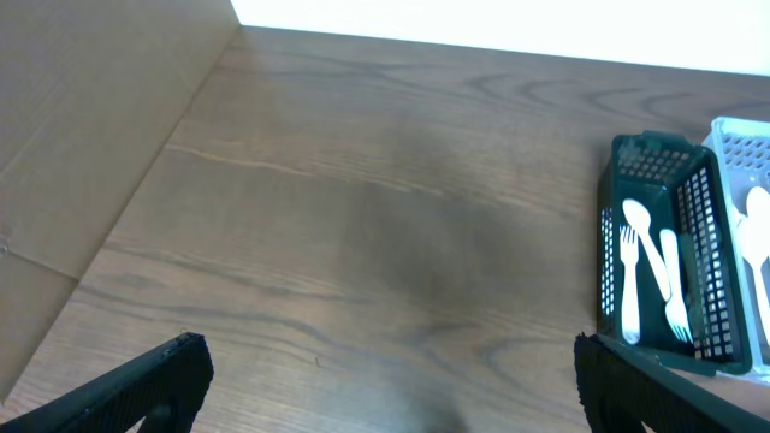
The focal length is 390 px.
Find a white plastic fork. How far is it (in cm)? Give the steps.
Location: (675, 306)
Edges: (663, 230), (681, 340)
Apparent size = √((681 − 663)² + (340 − 230)²) = 111 px
Actual size ≈ 15.0 cm
Depth = focal length × actual size / apparent size = 390 × 15.0 / 111 = 52.7 cm
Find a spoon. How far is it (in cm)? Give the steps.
Location: (638, 215)
Edges: (629, 199), (669, 285)
Apparent size = √((669 − 629)² + (285 − 199)²) = 95 px
Actual size ≈ 12.7 cm
Depth = focal length × actual size / apparent size = 390 × 12.7 / 95 = 52.1 cm
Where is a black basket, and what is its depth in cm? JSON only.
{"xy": [662, 172], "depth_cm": 55.4}
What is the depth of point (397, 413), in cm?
46.3
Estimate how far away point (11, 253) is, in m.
0.48
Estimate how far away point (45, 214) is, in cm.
51.4
